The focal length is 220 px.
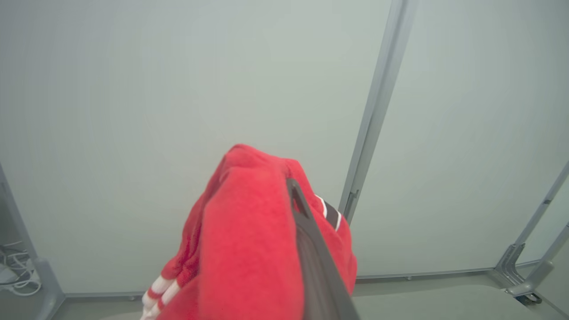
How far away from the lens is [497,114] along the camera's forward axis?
70.5 centimetres

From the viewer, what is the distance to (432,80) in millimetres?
615

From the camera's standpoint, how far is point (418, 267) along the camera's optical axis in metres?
0.98

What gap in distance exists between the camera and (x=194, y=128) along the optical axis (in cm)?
54.5

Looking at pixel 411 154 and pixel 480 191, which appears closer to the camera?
pixel 411 154

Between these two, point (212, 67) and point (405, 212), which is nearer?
point (212, 67)

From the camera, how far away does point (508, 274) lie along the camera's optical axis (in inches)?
42.03

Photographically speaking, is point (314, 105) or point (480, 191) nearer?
point (314, 105)

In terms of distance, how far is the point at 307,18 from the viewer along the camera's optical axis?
0.50m

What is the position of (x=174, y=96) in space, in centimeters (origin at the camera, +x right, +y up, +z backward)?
(-25.4, 13.6, -50.7)

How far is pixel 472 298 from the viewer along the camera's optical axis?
546 millimetres

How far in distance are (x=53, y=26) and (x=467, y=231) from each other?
1497mm

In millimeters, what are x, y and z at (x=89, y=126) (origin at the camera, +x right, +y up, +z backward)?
(-448, 67, -491)

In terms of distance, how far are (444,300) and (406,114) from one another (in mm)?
501

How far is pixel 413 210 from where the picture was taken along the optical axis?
82.3 centimetres

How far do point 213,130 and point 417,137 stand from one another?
0.61m

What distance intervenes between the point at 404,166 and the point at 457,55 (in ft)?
1.17

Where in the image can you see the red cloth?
(244, 236)
